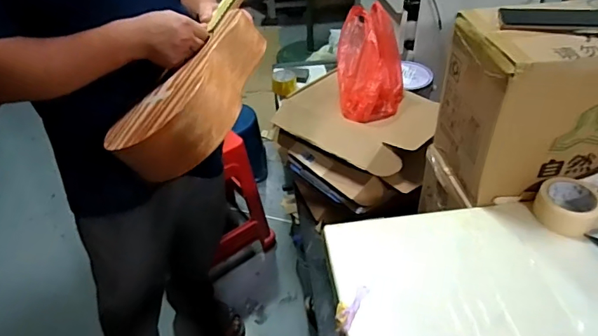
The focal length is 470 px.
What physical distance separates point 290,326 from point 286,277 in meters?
0.18

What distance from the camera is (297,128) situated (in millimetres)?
1199

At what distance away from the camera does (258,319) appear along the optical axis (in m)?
1.50

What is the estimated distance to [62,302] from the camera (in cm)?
156.1

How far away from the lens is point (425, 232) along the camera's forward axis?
0.81m

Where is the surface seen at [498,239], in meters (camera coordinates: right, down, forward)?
(0.339, 0.120, 0.784)

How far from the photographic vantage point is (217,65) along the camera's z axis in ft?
2.25

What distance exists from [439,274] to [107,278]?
71.9 centimetres

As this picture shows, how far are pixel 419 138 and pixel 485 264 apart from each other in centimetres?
40.0

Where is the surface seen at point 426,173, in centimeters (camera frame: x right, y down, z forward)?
(28.9, 1.3, 105.2)

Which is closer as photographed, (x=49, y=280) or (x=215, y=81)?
(x=215, y=81)

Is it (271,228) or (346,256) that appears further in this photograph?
(271,228)

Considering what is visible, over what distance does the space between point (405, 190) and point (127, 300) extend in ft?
2.28

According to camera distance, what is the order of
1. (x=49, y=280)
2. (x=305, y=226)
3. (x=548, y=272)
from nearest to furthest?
(x=548, y=272) < (x=305, y=226) < (x=49, y=280)

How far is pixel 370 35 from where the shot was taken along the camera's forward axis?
1.17m

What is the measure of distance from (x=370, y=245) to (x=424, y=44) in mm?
805

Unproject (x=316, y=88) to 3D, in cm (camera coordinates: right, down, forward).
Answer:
(5.0, -21.3, 125.9)

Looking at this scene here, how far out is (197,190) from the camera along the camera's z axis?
125.7cm

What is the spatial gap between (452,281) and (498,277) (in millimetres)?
72

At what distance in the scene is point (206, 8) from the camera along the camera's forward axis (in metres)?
0.83

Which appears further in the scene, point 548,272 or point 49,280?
point 49,280

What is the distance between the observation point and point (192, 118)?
0.64 meters

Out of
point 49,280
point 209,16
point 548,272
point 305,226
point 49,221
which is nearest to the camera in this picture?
point 548,272
